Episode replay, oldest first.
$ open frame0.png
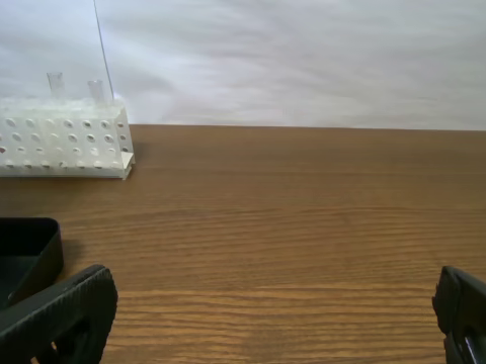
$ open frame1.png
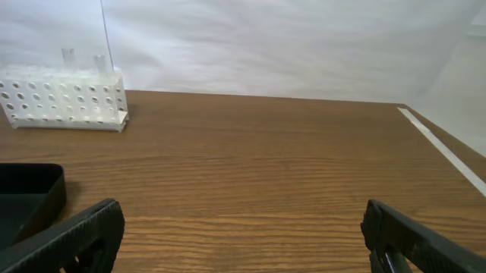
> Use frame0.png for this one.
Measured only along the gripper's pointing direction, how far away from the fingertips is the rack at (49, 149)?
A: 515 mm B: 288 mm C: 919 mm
B
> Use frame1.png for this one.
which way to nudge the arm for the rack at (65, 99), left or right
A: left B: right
A
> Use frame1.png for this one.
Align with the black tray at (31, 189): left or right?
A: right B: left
B
